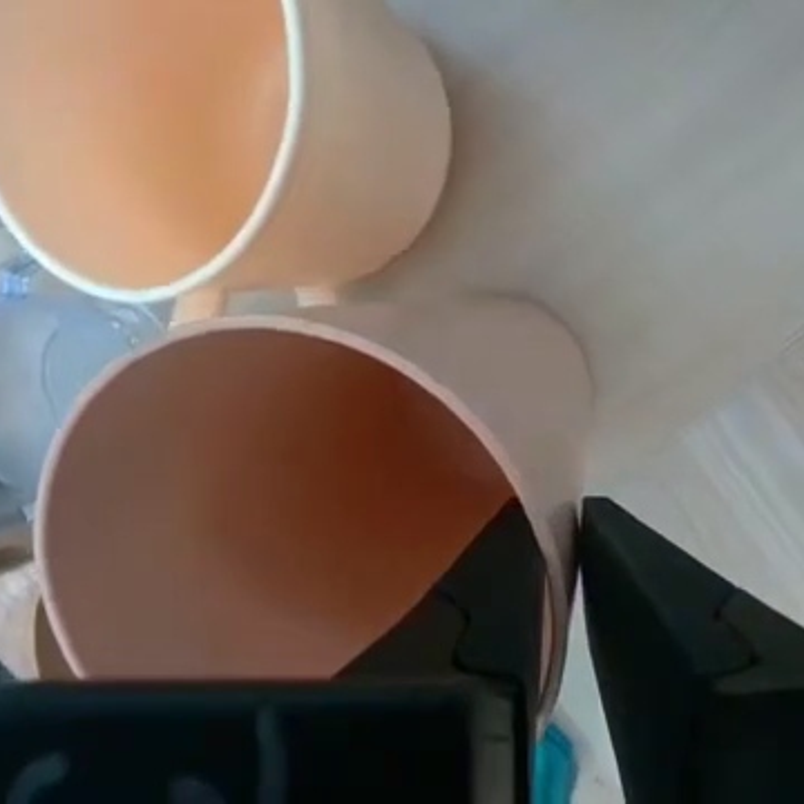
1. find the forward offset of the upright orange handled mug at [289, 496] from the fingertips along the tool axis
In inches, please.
Still 2 in.
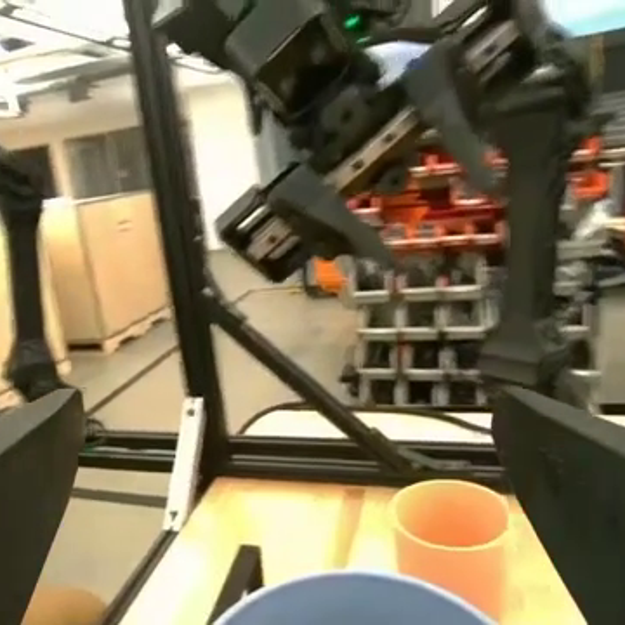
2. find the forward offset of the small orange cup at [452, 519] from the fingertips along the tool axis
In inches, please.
Still 9 in.
